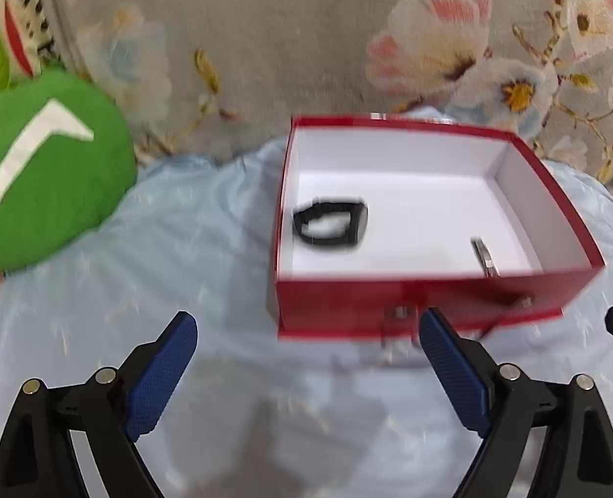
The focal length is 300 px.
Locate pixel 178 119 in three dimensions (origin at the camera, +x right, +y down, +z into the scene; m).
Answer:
(-0.196, -0.194, 0.398)

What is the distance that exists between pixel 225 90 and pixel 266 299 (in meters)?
0.287

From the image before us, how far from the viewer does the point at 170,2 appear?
0.251 meters

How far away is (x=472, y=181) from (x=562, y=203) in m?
0.158

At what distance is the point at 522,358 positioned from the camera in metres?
0.226

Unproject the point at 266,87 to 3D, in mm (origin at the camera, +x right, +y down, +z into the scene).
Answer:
(-55, -218, 367)

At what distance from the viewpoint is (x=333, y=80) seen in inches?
14.27

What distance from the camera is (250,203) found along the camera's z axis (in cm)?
36.6

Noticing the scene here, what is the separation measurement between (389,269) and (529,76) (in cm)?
37.7

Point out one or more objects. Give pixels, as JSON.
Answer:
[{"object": "green round cushion", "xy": [36, 167]}]

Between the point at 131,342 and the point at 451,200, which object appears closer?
the point at 131,342

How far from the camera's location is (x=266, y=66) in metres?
0.340

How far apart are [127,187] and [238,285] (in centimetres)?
28.0

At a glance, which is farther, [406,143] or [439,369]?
[406,143]

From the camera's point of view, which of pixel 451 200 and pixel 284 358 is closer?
pixel 284 358

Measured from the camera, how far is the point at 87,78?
0.332 metres

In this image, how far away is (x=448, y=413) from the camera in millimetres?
200

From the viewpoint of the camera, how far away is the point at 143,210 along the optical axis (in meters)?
0.368
